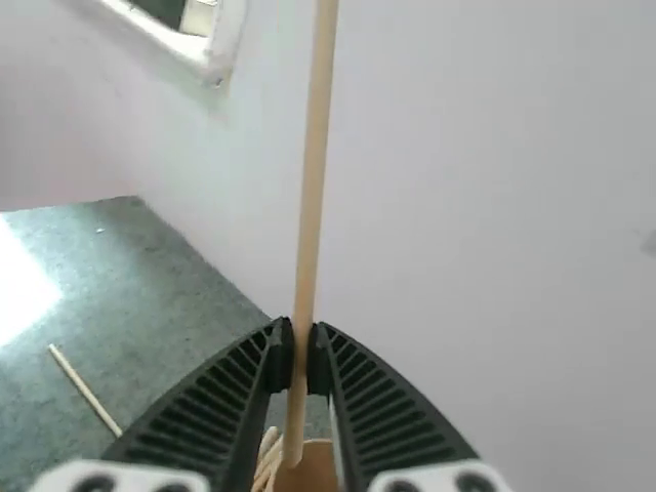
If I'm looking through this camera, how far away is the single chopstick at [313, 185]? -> 126mm
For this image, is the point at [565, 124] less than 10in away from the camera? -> no
